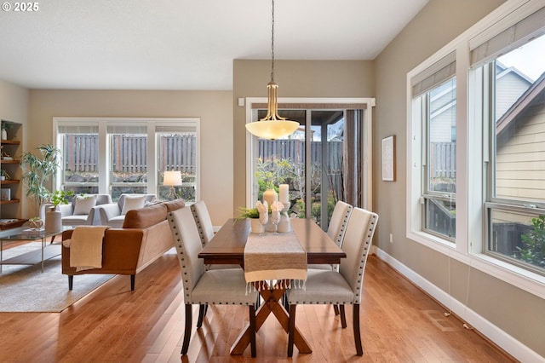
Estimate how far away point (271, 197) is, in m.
2.449
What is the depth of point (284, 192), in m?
2.598
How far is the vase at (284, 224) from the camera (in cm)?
237.1
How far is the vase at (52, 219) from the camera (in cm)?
405.5
